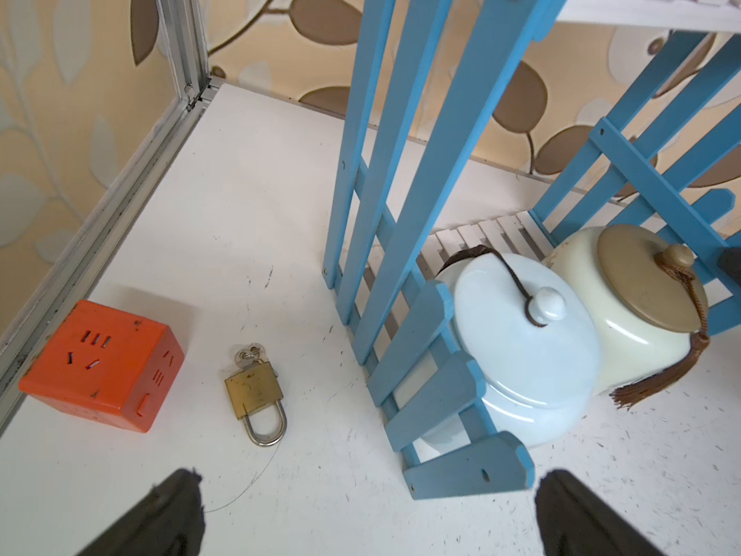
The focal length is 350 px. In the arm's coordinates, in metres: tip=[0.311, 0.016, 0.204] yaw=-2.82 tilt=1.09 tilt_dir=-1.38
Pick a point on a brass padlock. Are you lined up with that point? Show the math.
Brass padlock: pixel (253, 390)
Spot straight below the gripper: (308, 524)
Gap right in the picture ≈ -0.052 m
Gap up in the picture ≈ 0.082 m
Picture right, in the arm's axes = (cos(yaw), sin(yaw)) = (cos(-2.82), sin(-2.82)) = (-0.949, -0.316)
Picture up, in the arm's axes = (-sin(yaw), cos(yaw)) = (0.316, -0.949)
Move = gap right × picture right + gap up × picture up = -0.052 × (-0.949, -0.316) + 0.082 × (0.316, -0.949) = (0.075, -0.061) m
New position = tip + move = (0.311, 0.016) + (0.075, -0.061) = (0.386, -0.045) m
Length of the move = √(0.075² + (-0.061)²) = 0.097 m
Lined up (within 0.02 m)? 0.097 ≥ 0.02, so no
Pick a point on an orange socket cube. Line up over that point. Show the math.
Orange socket cube: pixel (106, 366)
Spot straight below the gripper: (308, 524)
Gap right in the picture ≈ -0.136 m
Gap up in the picture ≈ 0.073 m
Picture right, in the arm's axes = (cos(yaw), sin(yaw)) = (cos(-2.82), sin(-2.82)) = (-0.949, -0.316)
Picture up, in the arm's axes = (-sin(yaw), cos(yaw)) = (0.316, -0.949)
Move = gap right × picture right + gap up × picture up = -0.136 × (-0.949, -0.316) + 0.073 × (0.316, -0.949) = (0.152, -0.026) m
New position = tip + move = (0.311, 0.016) + (0.152, -0.026) = (0.463, -0.010) m
Length of the move = √(0.152² + (-0.026)²) = 0.154 m
Lined up before moving (within 0.02 m)? 0.154 ≥ 0.02, so no
